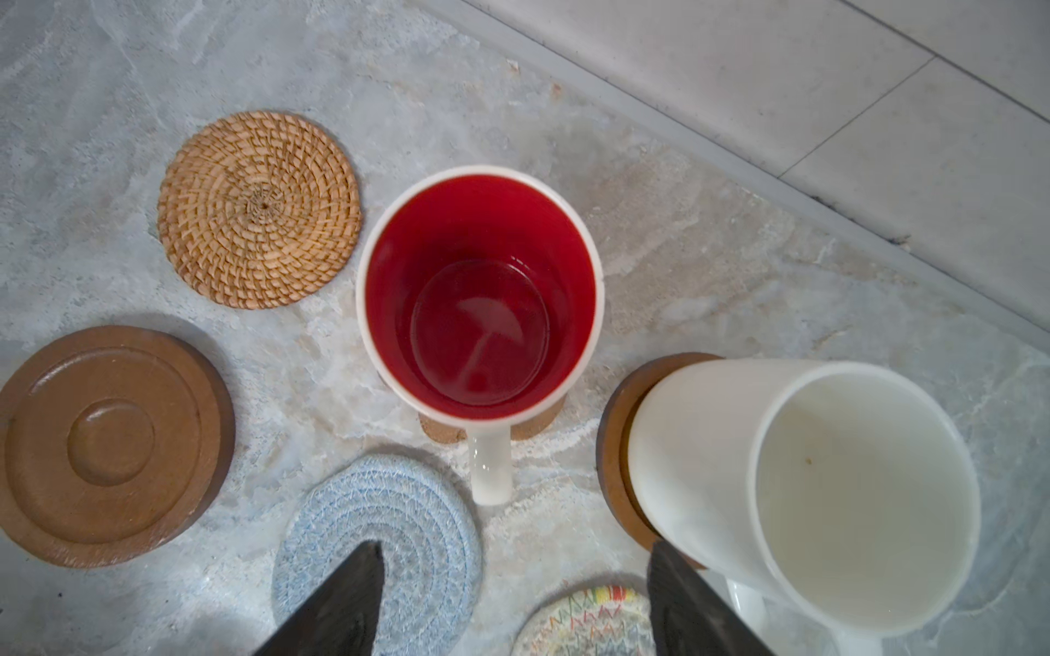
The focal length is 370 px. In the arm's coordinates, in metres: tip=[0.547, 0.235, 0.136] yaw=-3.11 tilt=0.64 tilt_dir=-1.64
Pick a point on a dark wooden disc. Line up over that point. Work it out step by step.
Dark wooden disc: pixel (115, 406)
Where the gripper would land: (493, 515)
Offset right in the picture ≈ -0.191 m
Offset up in the picture ≈ 0.041 m
Picture right, in the arm's axes = (cos(yaw), sin(yaw)) = (cos(-3.11), sin(-3.11)) = (-1.000, -0.032)
Picture up, in the arm's axes = (-sin(yaw), cos(yaw)) = (0.032, -1.000)
Move = offset right × picture right + offset up × picture up = -0.191 × (-1.000, -0.032) + 0.041 × (0.032, -1.000) = (0.192, -0.035) m
Goal = tip + move = (0.547, 0.235) + (0.192, -0.035) = (0.739, 0.200) m
Length of the move = √(0.192² + (-0.035)²) = 0.195 m
Lined up already (within 0.02 m)? 0.195 ≥ 0.02, so no
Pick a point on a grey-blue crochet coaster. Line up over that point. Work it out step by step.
Grey-blue crochet coaster: pixel (388, 499)
Where the gripper would land: (493, 515)
Offset right in the picture ≈ -0.052 m
Offset up in the picture ≈ -0.004 m
Picture right, in the arm's axes = (cos(yaw), sin(yaw)) = (cos(-3.11), sin(-3.11)) = (-1.000, -0.032)
Picture up, in the arm's axes = (-sin(yaw), cos(yaw)) = (0.032, -1.000)
Move = offset right × picture right + offset up × picture up = -0.052 × (-1.000, -0.032) + (-0.004) × (0.032, -1.000) = (0.052, 0.006) m
Goal = tip + move = (0.547, 0.235) + (0.052, 0.006) = (0.599, 0.241) m
Length of the move = √(0.052² + 0.006²) = 0.052 m
Lined up already (within 0.02 m)? 0.052 ≥ 0.02, so no
